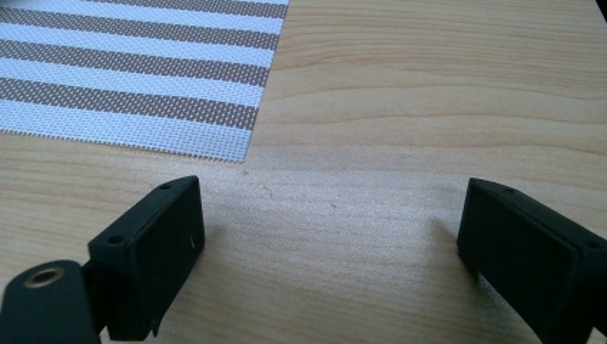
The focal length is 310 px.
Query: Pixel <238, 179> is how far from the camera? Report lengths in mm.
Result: 111
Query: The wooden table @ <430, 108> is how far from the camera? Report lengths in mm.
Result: 127
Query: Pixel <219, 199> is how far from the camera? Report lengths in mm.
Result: 107
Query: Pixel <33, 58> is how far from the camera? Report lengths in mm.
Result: 141
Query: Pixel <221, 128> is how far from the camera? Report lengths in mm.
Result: 121
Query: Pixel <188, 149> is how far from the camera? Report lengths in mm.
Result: 117
